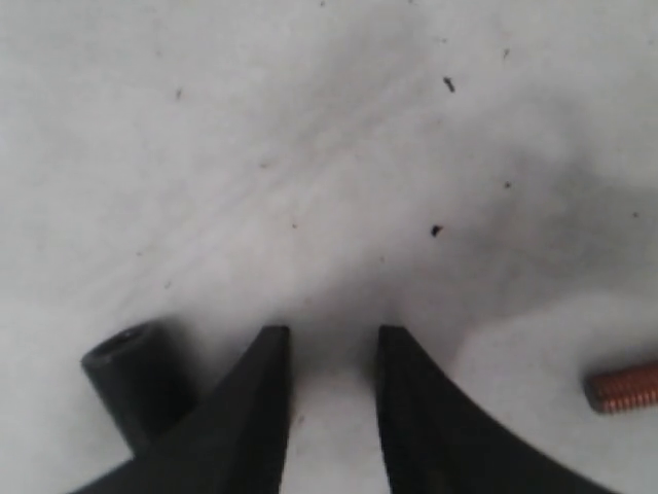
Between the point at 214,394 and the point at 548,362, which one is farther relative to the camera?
the point at 548,362

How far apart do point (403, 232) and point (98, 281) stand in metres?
0.073

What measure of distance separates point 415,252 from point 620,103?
56 millimetres

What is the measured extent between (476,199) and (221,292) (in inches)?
2.52

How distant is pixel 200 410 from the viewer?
8.1cm

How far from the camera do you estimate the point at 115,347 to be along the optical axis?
11.4cm

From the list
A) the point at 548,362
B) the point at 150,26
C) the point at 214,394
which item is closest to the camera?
the point at 214,394

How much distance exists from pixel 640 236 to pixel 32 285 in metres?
0.143

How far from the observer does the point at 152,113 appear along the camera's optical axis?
111mm

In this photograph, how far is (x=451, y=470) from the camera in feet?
0.210

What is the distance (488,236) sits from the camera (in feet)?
0.394

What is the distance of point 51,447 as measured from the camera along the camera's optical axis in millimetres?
131

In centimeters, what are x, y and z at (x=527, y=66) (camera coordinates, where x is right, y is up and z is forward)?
(4.3, 3.5, 11.2)

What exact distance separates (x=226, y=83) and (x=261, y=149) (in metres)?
0.016

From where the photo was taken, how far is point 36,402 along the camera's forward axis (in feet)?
0.418

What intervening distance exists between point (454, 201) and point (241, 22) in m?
0.061

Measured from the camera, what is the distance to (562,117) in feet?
0.375

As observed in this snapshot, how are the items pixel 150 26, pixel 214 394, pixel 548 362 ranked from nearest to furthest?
pixel 214 394 < pixel 150 26 < pixel 548 362

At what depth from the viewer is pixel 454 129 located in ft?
0.375

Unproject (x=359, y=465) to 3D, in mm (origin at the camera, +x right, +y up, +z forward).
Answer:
(8, -63, 134)

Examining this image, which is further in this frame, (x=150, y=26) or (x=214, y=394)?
(x=150, y=26)

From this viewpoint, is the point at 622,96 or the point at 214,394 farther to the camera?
the point at 622,96

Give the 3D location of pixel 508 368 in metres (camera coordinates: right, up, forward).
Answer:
(0.045, -0.036, 0.128)
